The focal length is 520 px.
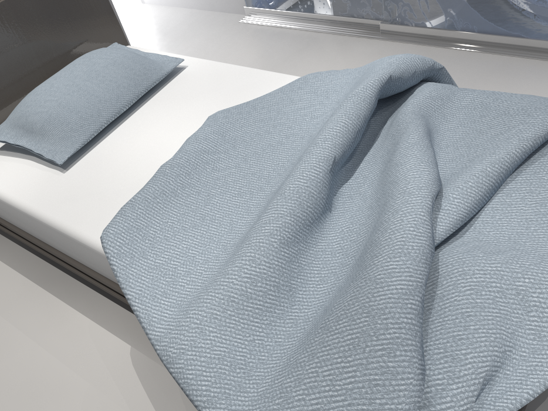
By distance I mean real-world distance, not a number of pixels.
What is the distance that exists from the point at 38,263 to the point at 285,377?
152 centimetres

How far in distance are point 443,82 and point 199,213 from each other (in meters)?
0.91

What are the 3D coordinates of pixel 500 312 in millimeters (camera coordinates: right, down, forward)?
(442, 209, 1009)

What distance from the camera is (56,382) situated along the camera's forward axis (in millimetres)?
1716

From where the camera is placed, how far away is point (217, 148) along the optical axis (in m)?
1.66

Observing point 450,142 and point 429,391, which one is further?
point 450,142

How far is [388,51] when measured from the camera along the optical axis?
2.82 m

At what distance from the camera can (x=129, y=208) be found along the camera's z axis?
1474 millimetres

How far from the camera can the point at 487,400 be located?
0.93m

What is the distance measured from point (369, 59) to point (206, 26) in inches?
51.3

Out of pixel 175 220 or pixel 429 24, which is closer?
pixel 175 220

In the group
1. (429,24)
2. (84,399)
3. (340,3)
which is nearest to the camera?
(84,399)

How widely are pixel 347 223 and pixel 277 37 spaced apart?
2185 millimetres

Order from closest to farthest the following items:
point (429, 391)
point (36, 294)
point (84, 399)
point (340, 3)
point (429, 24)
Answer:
point (429, 391)
point (84, 399)
point (36, 294)
point (429, 24)
point (340, 3)

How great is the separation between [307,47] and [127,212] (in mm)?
1931

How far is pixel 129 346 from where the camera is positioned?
1761mm

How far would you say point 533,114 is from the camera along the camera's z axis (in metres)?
1.39

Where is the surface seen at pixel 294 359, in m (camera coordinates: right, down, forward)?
(0.04, 0.31, 1.04)

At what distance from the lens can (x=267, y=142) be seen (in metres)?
1.66

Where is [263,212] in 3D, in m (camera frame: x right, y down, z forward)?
(-0.03, 0.02, 1.33)

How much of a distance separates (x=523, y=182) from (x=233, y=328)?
810 mm

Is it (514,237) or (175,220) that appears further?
(175,220)

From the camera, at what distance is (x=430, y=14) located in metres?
2.71
